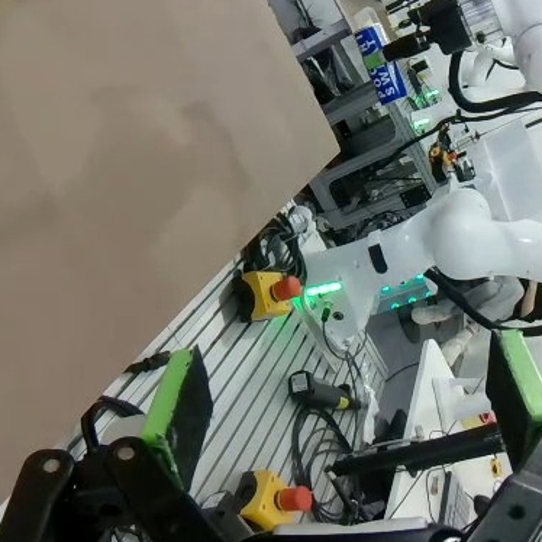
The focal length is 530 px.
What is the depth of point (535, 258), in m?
0.895
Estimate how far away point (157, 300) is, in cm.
53.1
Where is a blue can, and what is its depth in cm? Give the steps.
Position in the image: (386, 76)
Opposite edges: (366, 27), (395, 98)
Size in the image = sqrt((395 - 366)^2 + (98 - 27)^2) = 77 px
Actual size: about 12.9 cm
Distance = focal length * actual size / size in the image = 530 * 12.9 / 77 = 88.8 cm
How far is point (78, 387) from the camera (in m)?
0.406
